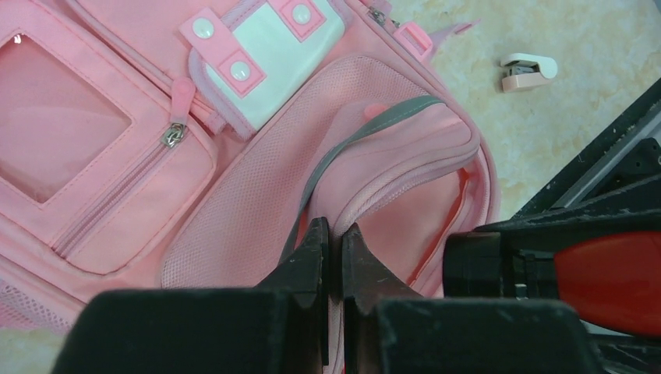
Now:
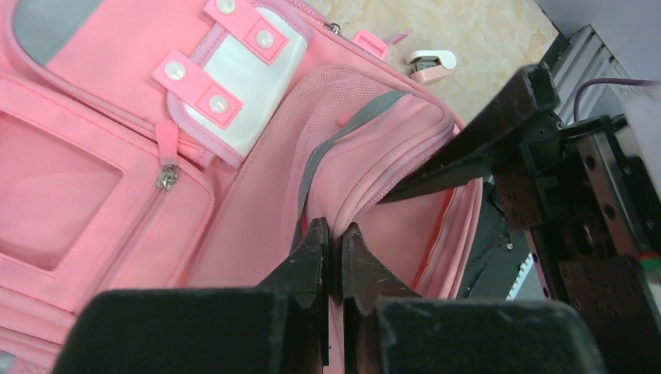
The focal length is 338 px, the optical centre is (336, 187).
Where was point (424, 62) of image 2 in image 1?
[521, 67]
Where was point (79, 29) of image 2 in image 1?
out of view
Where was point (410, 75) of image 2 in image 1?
[502, 78]
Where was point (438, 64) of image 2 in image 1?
[536, 71]
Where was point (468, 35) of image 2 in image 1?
[575, 44]
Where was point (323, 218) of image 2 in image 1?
moved
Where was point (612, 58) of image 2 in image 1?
out of view
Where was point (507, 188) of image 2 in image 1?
moved
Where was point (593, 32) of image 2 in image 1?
out of view
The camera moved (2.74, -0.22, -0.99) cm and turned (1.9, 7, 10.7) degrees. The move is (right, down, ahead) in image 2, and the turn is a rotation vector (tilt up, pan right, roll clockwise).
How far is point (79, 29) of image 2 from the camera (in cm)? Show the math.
In image 1: out of view, so can't triangulate
Depth ≈ 22.9 cm
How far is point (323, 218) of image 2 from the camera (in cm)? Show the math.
In image 1: it moved, so can't triangulate
Depth ≈ 13.9 cm
